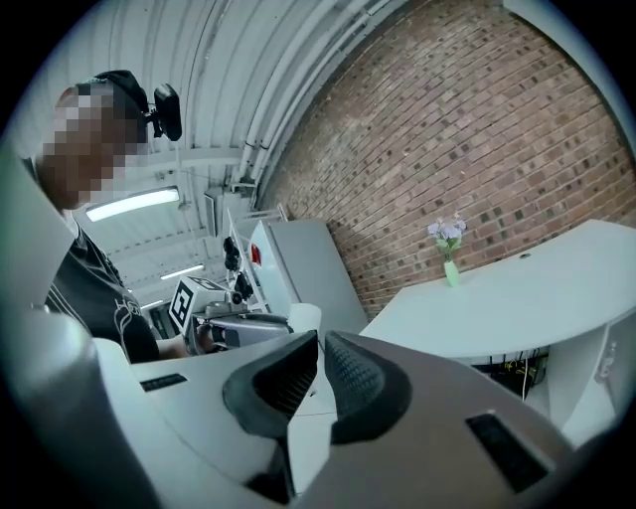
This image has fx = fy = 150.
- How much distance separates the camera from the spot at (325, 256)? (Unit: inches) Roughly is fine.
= 47
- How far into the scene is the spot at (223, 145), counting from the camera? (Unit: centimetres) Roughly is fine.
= 148
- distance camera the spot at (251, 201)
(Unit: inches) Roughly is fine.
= 87
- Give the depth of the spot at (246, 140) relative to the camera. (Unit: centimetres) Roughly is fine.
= 125
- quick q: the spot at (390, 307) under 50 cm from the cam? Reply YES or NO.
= NO
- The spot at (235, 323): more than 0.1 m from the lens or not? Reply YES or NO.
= YES
